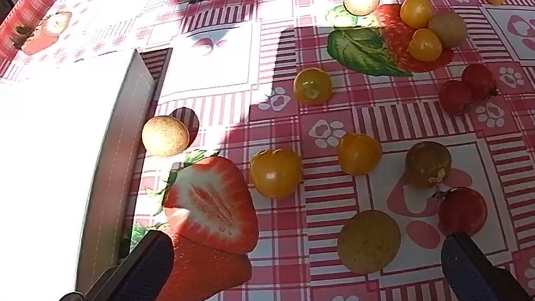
[request] If the tan round fruit at <370, 236> is towed to the left on screen, is it being pulled toward the yellow tomato at <277, 168>?
[reply] Yes.
[request] Would a hand coming straight in from the left edge of the frame pass the yellow tomato at <277, 168>'s horizontal position before reaching the tan round fruit at <370, 236>'s?
[reply] Yes.
[request] In a coordinate system for this image where y increases upward, would the tan round fruit at <370, 236> get a higher y value than the yellow tomato at <277, 168>?
[reply] No.
